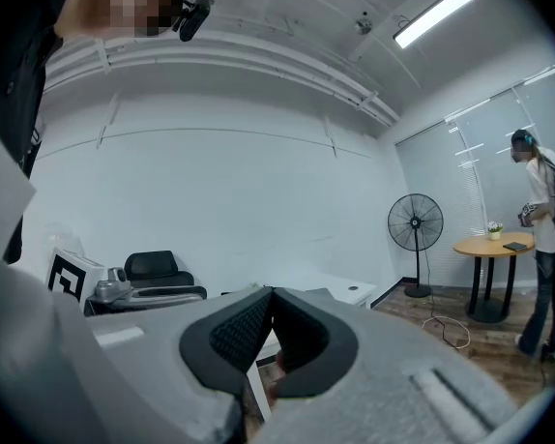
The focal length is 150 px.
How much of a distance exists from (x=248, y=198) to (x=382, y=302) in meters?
2.312

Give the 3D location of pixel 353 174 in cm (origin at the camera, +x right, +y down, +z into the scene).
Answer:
(98.8, -61.2, 172.5)

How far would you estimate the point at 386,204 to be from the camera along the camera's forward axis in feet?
6.459

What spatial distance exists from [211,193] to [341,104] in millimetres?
2557

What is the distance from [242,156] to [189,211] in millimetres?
633

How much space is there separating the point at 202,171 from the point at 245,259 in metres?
0.767

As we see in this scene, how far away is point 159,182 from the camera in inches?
35.70

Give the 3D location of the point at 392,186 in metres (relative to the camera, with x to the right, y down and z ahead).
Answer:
(1.947, -0.597, 2.076)

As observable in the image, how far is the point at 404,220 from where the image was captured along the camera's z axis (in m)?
1.748

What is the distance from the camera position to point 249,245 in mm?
1125

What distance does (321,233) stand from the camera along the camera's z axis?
4.599ft

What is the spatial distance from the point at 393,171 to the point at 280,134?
2030mm

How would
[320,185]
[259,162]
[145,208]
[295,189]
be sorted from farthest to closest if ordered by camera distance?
[320,185] → [295,189] → [259,162] → [145,208]

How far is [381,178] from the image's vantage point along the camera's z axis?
79.21 inches

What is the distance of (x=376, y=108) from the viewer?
1577 mm

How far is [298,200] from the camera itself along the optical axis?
52.74 inches

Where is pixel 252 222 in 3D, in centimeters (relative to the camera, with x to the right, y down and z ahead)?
(-19.6, 0.8, 115.2)

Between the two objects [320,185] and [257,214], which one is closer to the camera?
[257,214]

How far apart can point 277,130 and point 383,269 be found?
2269 millimetres

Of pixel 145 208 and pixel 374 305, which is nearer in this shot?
pixel 145 208

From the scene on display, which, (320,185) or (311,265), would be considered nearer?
(311,265)

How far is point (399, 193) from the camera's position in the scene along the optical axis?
1.979m

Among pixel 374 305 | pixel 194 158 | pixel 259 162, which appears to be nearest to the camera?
pixel 194 158
